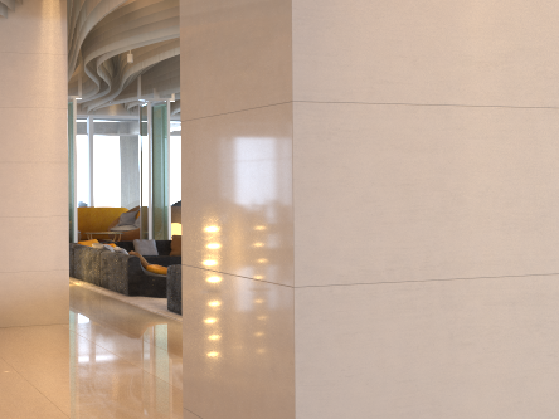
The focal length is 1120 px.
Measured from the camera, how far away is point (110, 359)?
1040 cm

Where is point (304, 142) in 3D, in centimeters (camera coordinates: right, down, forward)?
(8, -23, 376)

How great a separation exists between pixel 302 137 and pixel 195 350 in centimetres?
136

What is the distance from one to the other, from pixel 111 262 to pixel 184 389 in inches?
477

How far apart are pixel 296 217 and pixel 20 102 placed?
967 cm

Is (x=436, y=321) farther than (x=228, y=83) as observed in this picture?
No

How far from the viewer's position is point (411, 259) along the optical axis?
393 cm

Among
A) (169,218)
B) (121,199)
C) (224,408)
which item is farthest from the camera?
(121,199)

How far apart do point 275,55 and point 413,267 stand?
888 millimetres

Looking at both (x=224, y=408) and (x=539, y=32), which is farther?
(x=224, y=408)

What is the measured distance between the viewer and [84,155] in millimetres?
30591

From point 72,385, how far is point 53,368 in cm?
95

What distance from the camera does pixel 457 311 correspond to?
4.00 metres

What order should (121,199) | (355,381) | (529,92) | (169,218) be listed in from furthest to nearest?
(121,199), (169,218), (529,92), (355,381)

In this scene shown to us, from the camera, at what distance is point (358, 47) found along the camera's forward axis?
12.6 ft

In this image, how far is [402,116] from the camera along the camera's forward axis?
390 cm

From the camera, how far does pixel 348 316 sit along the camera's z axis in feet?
12.6

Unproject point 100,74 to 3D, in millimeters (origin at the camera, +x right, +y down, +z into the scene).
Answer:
(-3097, -2334, 19429)

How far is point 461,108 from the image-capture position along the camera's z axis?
13.1 ft

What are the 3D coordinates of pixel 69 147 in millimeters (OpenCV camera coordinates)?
(-4340, -1285, 23363)

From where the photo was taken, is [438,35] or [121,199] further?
[121,199]

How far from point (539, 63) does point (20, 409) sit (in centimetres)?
527

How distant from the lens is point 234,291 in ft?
14.1
